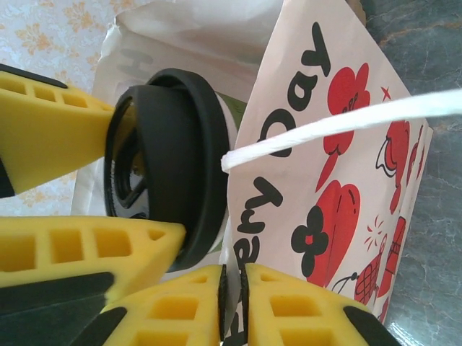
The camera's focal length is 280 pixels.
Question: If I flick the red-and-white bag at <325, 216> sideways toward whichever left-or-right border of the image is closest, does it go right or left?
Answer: right

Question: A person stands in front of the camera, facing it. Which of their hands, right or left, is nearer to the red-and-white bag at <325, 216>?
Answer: left

